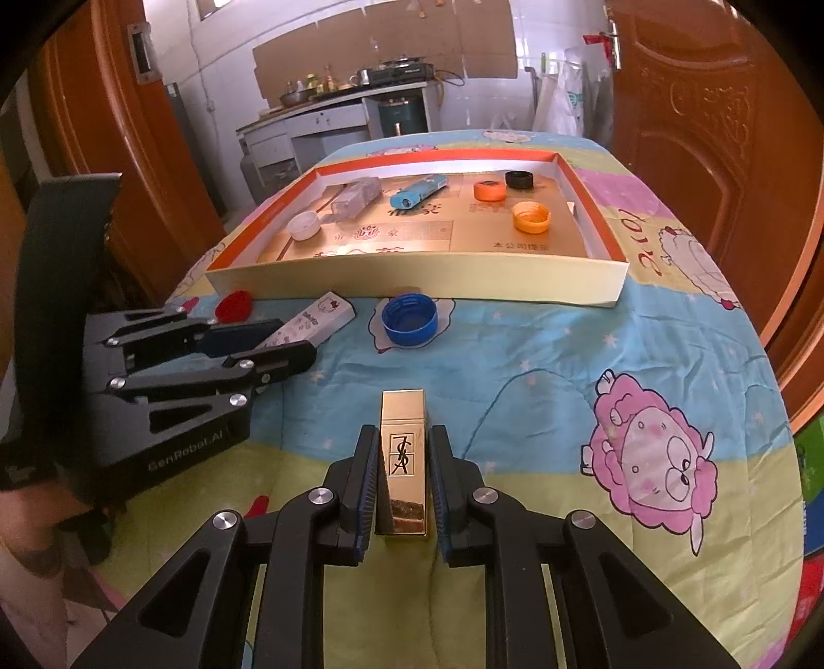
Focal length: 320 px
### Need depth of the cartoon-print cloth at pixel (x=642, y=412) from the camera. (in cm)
11.8 cm

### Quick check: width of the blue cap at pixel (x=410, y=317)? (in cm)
3.0 cm

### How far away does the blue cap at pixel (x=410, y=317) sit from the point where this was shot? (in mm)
175 mm

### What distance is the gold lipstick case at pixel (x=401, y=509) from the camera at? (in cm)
9.6 cm

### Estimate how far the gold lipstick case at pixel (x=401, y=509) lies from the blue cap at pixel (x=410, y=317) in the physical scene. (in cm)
10.6 cm

